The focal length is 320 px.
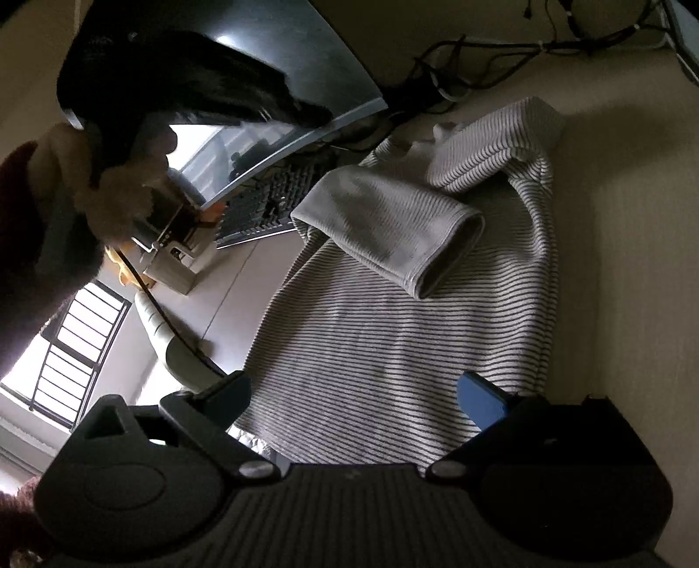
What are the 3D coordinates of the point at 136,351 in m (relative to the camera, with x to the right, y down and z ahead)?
(-1.987, 0.479, 2.586)

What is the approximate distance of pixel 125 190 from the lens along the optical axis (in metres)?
0.137

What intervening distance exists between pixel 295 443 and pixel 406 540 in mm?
256

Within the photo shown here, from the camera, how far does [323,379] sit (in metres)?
0.293

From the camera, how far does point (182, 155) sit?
65.2 cm

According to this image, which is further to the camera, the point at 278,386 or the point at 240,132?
the point at 240,132

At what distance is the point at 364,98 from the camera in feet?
1.104

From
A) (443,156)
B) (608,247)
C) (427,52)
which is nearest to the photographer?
(608,247)

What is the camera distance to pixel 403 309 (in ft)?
0.887

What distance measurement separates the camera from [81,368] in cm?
236.2

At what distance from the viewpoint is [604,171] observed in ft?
0.640

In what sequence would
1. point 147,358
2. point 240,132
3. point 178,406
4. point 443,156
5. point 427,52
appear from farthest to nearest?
point 147,358
point 240,132
point 427,52
point 443,156
point 178,406

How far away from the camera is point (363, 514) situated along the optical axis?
0.148 feet

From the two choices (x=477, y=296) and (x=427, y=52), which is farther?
(x=427, y=52)

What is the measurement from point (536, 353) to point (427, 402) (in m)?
0.079

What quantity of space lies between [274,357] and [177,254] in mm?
810

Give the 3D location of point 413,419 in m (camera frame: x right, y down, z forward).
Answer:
(0.043, 0.081, 0.211)

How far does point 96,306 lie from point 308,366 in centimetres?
309.2

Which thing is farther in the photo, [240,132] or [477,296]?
[240,132]

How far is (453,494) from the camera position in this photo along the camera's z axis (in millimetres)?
49

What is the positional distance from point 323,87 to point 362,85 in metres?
0.058

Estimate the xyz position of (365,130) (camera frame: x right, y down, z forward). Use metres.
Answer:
(0.028, -0.298, 0.529)

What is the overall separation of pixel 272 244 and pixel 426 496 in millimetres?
545
